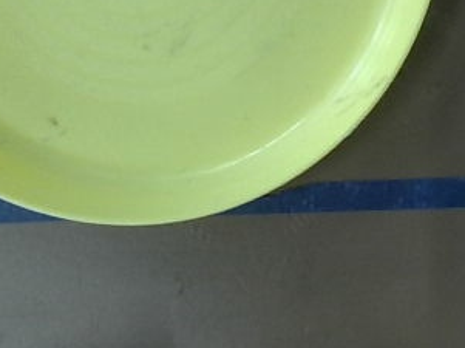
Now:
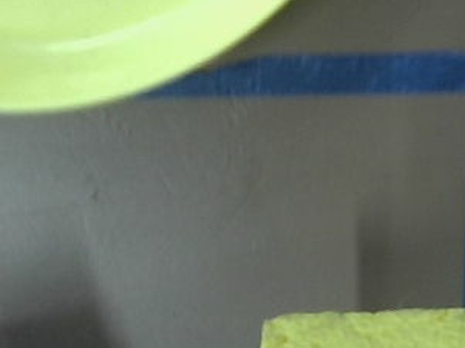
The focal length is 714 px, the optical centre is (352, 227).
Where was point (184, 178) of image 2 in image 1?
[251, 276]
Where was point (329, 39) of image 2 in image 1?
[366, 168]
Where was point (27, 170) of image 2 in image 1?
[128, 271]
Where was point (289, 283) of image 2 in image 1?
out of view
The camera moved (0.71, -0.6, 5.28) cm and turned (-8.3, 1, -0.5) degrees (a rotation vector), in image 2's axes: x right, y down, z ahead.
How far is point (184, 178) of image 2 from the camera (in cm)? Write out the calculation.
Same point in image 1: (251, 276)
Lens distortion: small
With the camera's turn undone = (251, 276) rotated by (8.3, -1, 0.5) degrees = (238, 171)
Shift in x = 238 - 184 = 54 px
Pixels from centre = 238 - 352 = -114 px
Depth = (focal length * move right - pixels from centre * move ahead) / shift = (714 * 0.71 - (-114) * 5.28) / 54 = (506.94 - (-601.92)) / 54 = 1108.86 / 54 = 20.5 cm
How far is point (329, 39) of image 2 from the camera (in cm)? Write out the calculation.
Same point in image 1: (366, 168)
Lens distortion: small
With the camera's turn undone = (366, 168) rotated by (8.3, -1, 0.5) degrees = (355, 62)
Shift in x = 355 - 329 = 26 px
Pixels from centre = 355 - 352 = 3 px
Depth = (focal length * move right - pixels from centre * move ahead) / shift = (714 * 0.71 - 3 * 5.28) / 26 = (506.94 - 15.84) / 26 = 491.1 / 26 = 18.9 cm
